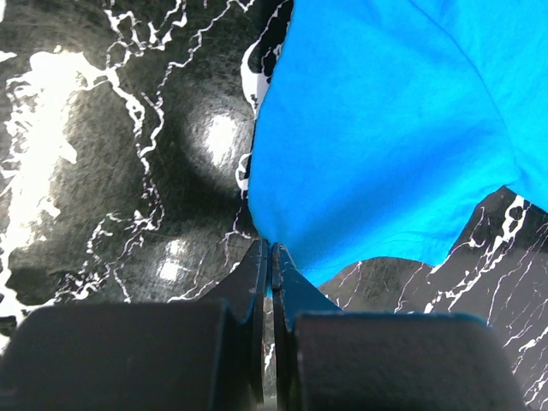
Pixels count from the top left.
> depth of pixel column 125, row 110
13.9cm.
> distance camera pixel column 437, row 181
Its depth is about 20.1cm.
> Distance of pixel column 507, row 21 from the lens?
Roughly 19.0cm from the viewpoint.
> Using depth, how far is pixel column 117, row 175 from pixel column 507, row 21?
Roughly 22.7cm in a straight line.
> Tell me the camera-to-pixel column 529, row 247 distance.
Approximately 26.9cm.
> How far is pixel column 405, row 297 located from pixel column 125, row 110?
Estimated: 21.2cm.
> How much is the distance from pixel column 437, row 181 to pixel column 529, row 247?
My estimate is 13.8cm.
